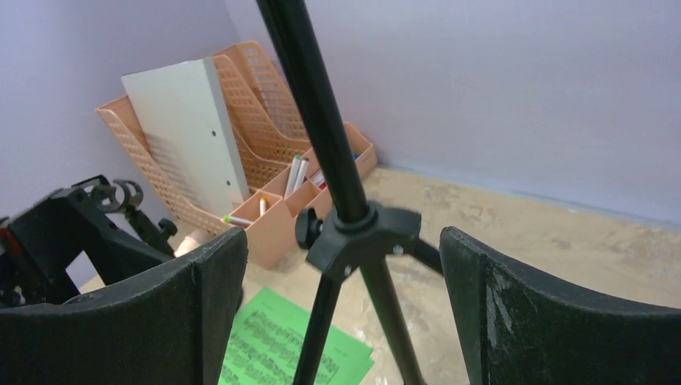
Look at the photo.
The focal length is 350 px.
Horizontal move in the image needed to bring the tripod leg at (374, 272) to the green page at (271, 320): left.
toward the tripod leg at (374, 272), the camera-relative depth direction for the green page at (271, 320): closer
